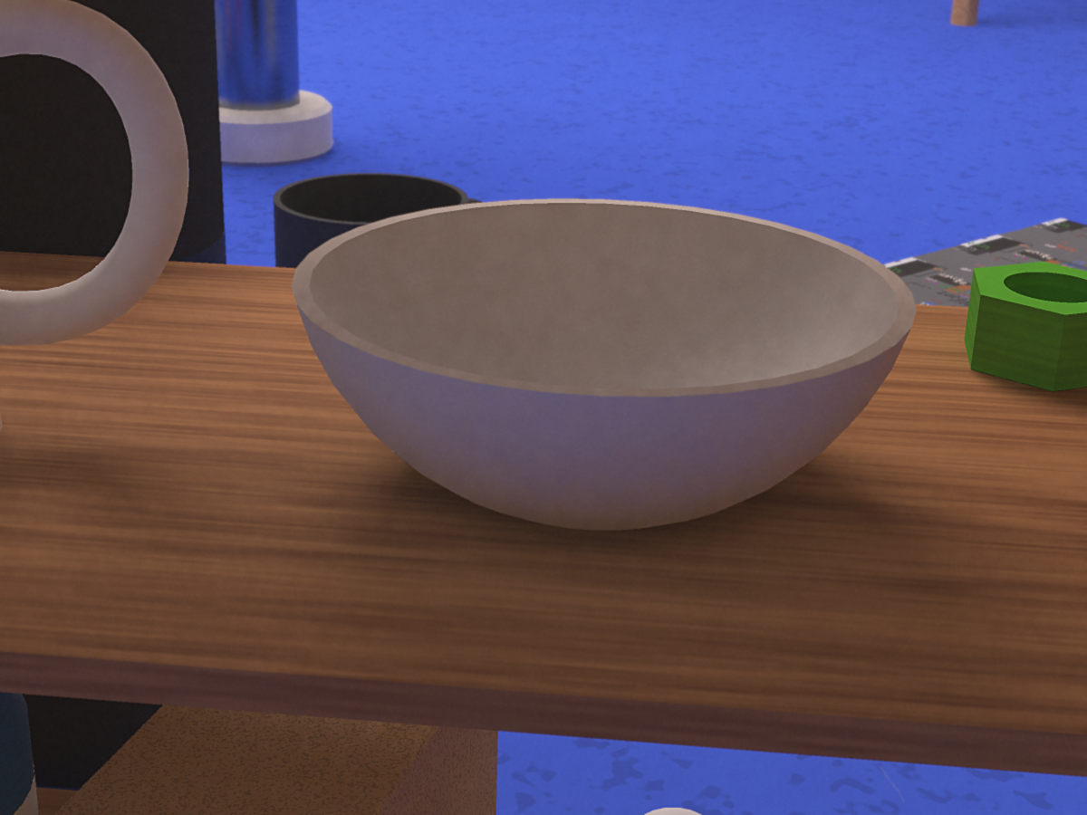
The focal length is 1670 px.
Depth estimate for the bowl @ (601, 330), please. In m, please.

0.332 m

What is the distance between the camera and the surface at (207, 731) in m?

0.364 m

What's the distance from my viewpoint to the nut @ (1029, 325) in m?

0.344 m

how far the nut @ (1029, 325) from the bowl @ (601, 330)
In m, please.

0.090 m

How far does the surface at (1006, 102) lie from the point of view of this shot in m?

1.429 m

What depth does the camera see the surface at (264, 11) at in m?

1.131 m

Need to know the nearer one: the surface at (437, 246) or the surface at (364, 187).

the surface at (437, 246)

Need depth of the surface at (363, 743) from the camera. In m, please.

0.361 m

